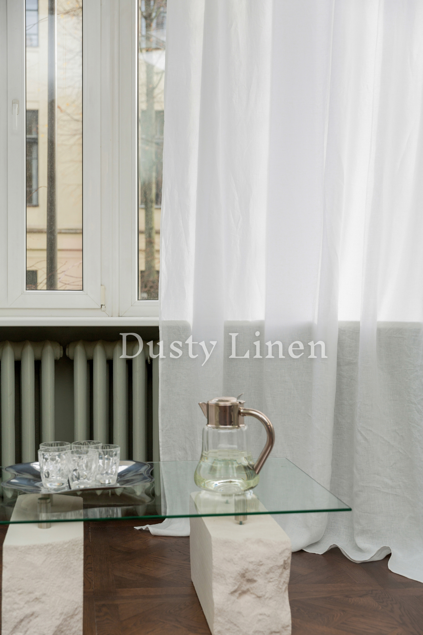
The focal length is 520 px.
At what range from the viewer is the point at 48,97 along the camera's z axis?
196cm

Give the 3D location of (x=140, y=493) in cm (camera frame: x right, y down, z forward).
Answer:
(-16, 40, 119)

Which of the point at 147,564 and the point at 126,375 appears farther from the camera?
the point at 126,375

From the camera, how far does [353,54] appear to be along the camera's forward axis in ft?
5.62

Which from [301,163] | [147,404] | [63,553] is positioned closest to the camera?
[63,553]

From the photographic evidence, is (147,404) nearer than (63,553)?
No

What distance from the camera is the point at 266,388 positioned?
1.75 meters

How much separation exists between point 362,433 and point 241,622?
0.81 m

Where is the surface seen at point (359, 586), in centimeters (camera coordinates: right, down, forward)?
(43, 77, 151)

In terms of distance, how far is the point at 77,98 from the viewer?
197 cm

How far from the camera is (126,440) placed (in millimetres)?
1982

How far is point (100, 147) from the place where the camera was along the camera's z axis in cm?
196

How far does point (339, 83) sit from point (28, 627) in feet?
5.60

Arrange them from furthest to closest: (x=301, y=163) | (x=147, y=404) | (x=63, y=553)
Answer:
(x=147, y=404) > (x=301, y=163) > (x=63, y=553)

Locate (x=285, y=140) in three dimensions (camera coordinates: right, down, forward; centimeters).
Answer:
(24, -59, 173)

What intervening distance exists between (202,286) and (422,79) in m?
1.00

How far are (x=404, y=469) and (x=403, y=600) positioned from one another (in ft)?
1.41

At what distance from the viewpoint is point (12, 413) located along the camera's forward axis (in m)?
1.91

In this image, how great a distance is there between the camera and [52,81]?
1.95 meters

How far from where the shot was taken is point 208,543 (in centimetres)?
115

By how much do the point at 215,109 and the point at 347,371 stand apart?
3.19 feet

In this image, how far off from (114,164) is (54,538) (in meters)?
1.36

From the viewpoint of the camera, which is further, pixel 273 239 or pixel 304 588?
pixel 273 239
